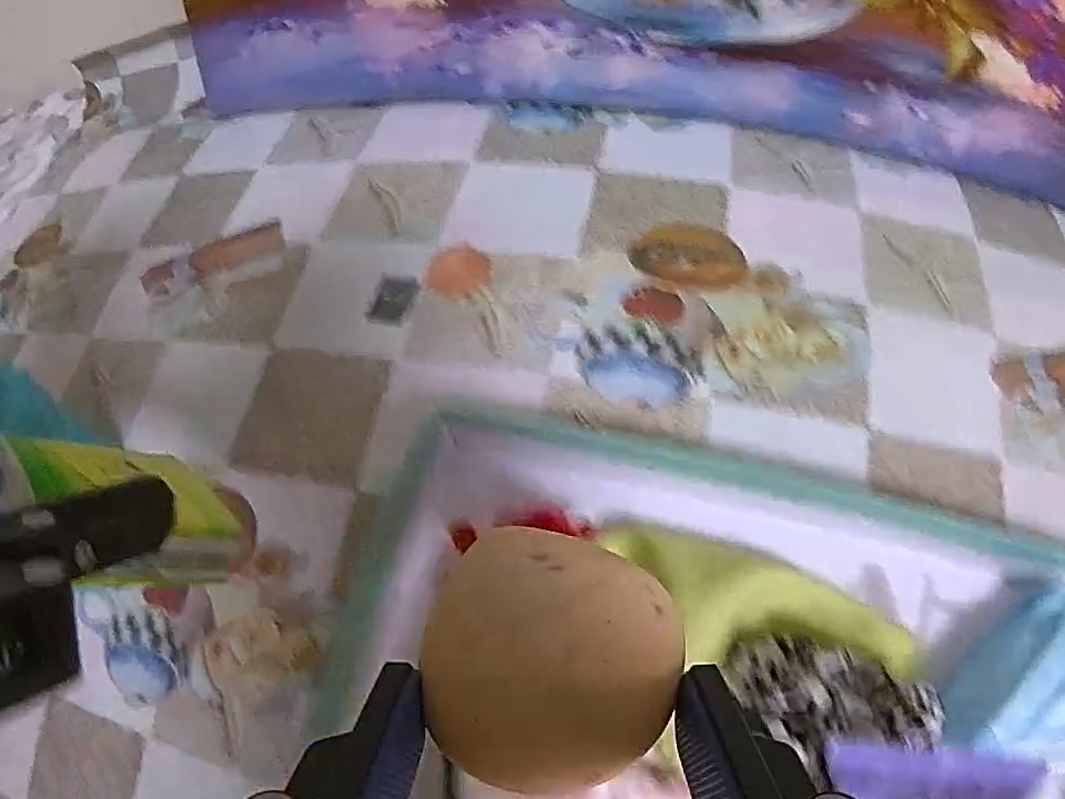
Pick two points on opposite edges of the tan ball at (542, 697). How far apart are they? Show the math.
Real size: about 4.7 cm
Endpoints: (521, 793), (578, 539)
Size in pixels = sqrt((578 - 521)^2 + (793 - 539)^2) = 260 px
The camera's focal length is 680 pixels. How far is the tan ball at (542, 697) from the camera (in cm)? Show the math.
Depth = focal length * real size / size in pixels = 680 * 4.7 / 260 = 12.3 cm
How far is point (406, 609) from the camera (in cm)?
24.3
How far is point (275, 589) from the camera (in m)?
0.255
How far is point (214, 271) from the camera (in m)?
0.320
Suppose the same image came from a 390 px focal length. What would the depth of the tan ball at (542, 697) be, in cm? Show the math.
Depth = focal length * real size / size in pixels = 390 * 4.7 / 260 = 7.0 cm
